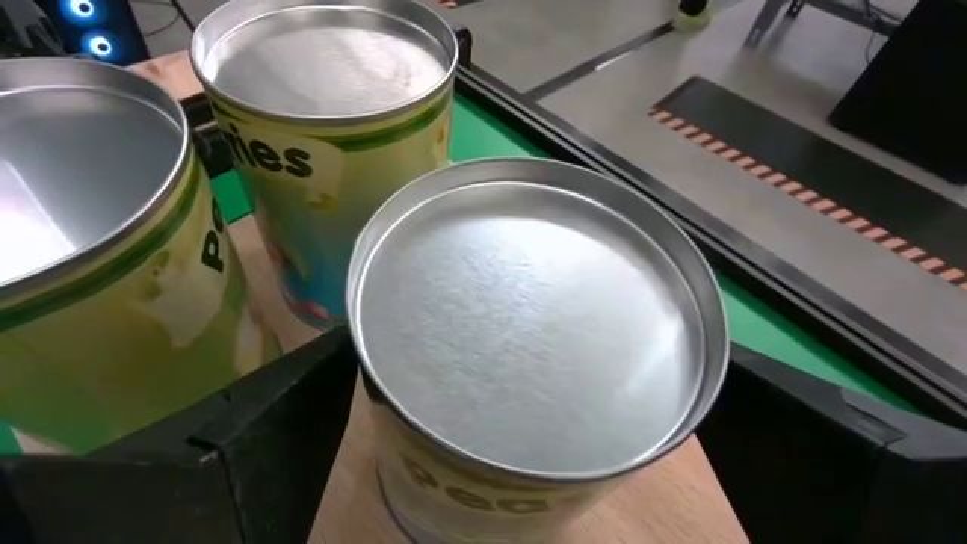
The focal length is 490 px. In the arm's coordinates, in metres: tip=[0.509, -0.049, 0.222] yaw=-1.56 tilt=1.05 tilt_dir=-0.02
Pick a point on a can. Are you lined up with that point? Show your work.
Can: at (528, 363)
Spot straight below the gripper: (530, 353)
Offset right in the picture ≈ -0.004 m
Offset up in the picture ≈ -0.013 m
Picture right, in the arm's axes = (cos(yaw), sin(yaw)) = (cos(-1.56), sin(-1.56)) = (0.011, -1.000)
Picture up, in the arm's axes = (-sin(yaw), cos(yaw)) = (1.000, 0.011)
Move = offset right × picture right + offset up × picture up = -0.004 × (0.011, -1.000) + (-0.013) × (1.000, 0.011) = (-0.013, 0.004) m
Goal = tip + move = (0.509, -0.049) + (-0.013, 0.004) = (0.496, -0.045) m
Distance to move = √((-0.013)² + 0.004²) = 0.014 m
Lined up (within 0.02 m)? 0.014 < 0.02, so yes
